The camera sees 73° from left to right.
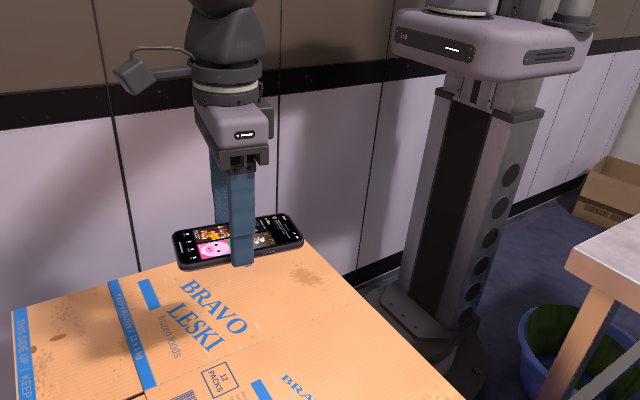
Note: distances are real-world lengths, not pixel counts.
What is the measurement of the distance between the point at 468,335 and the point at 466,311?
0.092m

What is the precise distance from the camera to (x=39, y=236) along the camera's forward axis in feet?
2.714

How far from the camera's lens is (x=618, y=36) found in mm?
1840

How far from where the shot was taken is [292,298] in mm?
804

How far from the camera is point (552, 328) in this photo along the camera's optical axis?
50.51 inches

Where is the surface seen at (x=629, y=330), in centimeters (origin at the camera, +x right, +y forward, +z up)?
(102.8, 143.7, -43.4)

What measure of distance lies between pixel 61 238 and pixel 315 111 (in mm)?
622

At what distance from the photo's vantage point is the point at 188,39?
15.53 inches

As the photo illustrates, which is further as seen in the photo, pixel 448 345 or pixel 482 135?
pixel 448 345

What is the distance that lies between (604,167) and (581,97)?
1.589 ft

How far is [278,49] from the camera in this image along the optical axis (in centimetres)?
94.3

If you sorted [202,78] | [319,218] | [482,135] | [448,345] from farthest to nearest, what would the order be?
[319,218] → [448,345] → [482,135] → [202,78]

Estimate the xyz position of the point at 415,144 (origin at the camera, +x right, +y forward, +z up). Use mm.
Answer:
(302, 1368, 176)

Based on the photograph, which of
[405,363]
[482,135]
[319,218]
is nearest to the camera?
[405,363]

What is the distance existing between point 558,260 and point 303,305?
4.557 ft

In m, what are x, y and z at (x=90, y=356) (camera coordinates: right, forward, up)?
(-0.354, 0.667, -0.241)

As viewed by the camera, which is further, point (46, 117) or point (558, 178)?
point (558, 178)

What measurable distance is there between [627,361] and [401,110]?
0.805 m

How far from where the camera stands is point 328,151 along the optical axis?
116.4 cm

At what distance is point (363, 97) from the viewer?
1.151m

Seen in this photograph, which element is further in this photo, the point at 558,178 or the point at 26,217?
the point at 558,178

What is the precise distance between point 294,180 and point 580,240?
1.446 m

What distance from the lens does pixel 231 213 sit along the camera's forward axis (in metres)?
0.436
